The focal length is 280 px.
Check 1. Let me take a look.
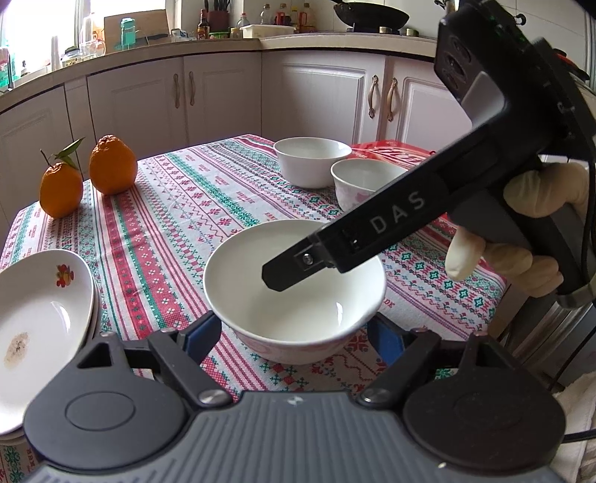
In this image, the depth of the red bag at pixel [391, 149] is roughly 605 mm.
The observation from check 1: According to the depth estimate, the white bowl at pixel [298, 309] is 181 mm from the camera.
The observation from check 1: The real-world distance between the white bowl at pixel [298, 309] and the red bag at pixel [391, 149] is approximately 557 mm.
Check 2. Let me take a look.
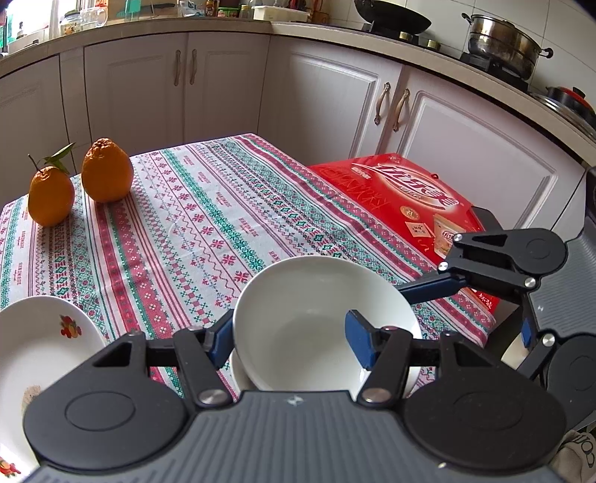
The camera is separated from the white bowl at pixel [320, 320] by 182 mm.
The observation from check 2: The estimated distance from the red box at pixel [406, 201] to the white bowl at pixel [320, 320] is 403 mm.
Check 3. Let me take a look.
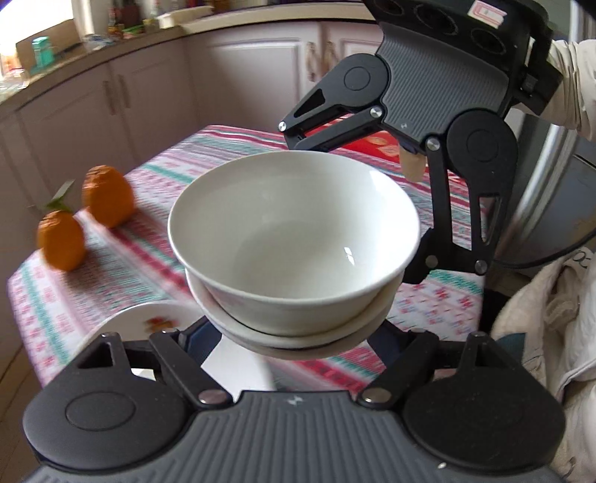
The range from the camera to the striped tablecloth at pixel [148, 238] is 332 mm.
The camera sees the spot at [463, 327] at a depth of 227 mm.
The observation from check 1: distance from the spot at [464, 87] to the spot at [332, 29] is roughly 1555 mm
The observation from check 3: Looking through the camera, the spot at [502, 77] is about 95 mm away.
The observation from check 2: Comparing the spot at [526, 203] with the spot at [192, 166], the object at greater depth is the spot at [526, 203].
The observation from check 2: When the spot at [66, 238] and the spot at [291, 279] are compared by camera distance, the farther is the spot at [66, 238].
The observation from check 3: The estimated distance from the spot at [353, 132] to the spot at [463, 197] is 310 mm.
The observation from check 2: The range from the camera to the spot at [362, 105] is 792 mm.
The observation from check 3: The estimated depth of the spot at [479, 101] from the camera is 109 mm.
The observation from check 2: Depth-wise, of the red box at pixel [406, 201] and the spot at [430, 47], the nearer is the red box at pixel [406, 201].
